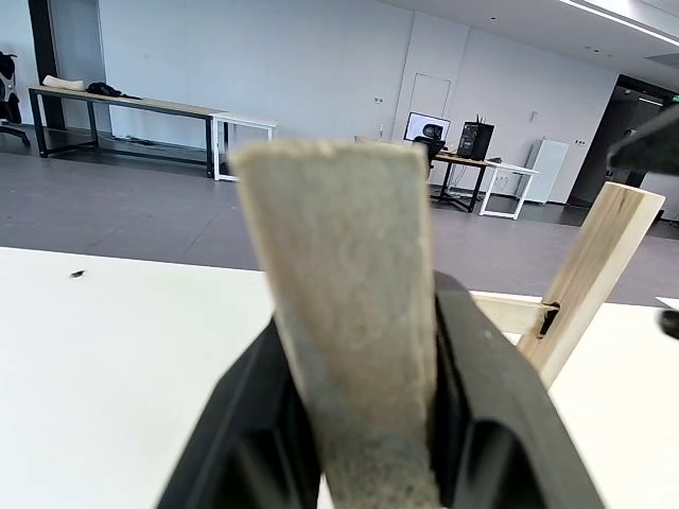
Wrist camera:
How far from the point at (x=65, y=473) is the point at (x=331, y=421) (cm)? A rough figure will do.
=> Around 26 cm.
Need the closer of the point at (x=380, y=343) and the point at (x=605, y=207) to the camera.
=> The point at (x=380, y=343).
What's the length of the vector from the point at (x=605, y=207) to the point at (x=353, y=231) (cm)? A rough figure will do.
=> Around 24 cm.
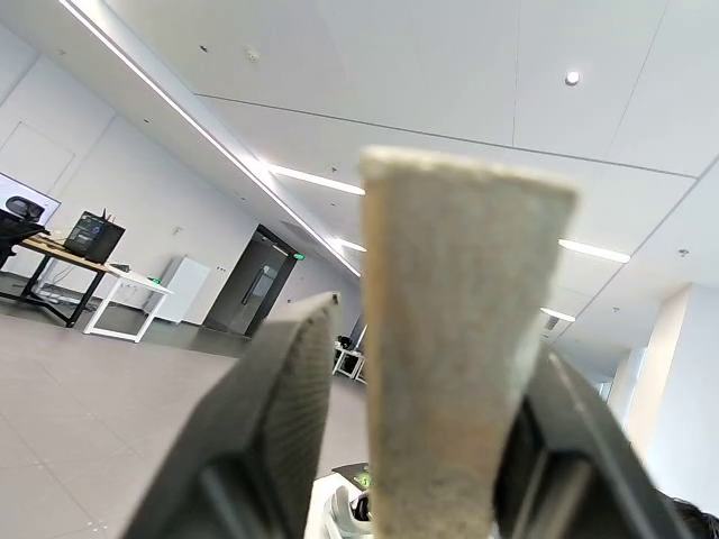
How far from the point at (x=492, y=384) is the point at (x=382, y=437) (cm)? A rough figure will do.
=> Around 2 cm.
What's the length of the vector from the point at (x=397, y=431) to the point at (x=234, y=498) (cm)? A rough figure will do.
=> Around 3 cm.
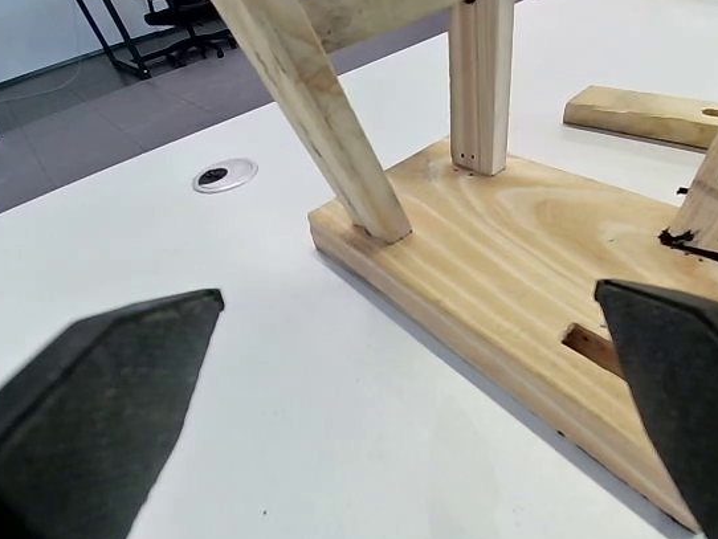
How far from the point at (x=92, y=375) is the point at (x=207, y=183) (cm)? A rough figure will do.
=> Around 35 cm.
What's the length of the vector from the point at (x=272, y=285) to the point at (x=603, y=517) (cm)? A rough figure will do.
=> Around 21 cm.
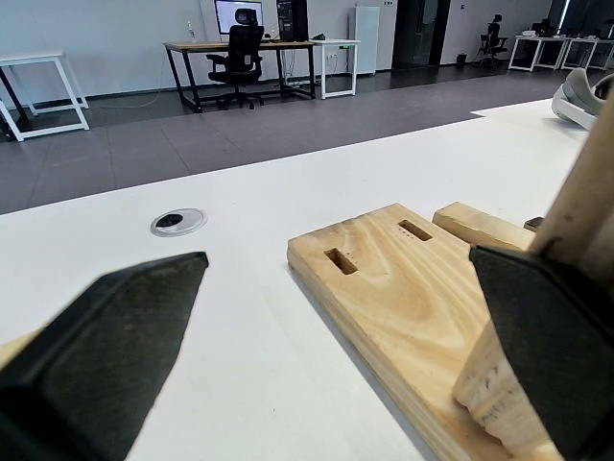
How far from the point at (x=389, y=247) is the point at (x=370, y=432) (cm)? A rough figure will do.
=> Around 14 cm.
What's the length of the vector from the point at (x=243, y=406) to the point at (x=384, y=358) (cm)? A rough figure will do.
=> Around 9 cm.
